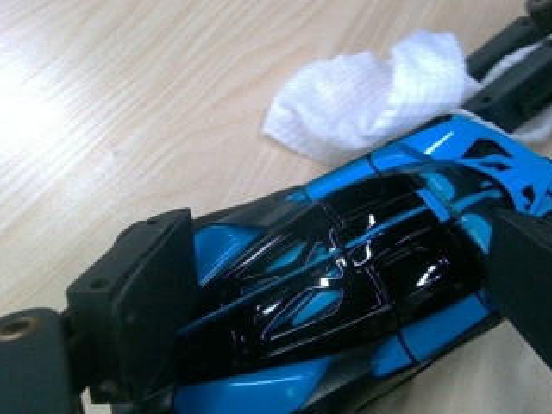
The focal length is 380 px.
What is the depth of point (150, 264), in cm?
6.9
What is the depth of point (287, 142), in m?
0.16
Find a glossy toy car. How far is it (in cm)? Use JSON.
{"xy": [342, 263], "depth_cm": 9.5}
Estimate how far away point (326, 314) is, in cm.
9.2
